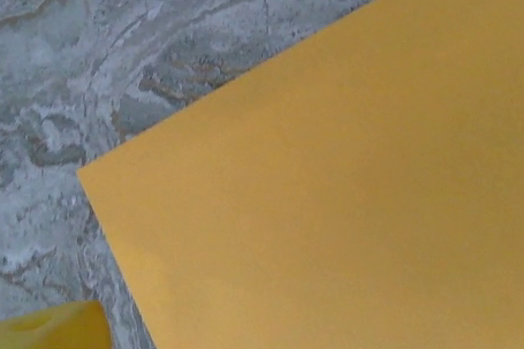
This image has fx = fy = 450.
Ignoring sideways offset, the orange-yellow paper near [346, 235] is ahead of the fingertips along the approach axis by 1.3 inches.
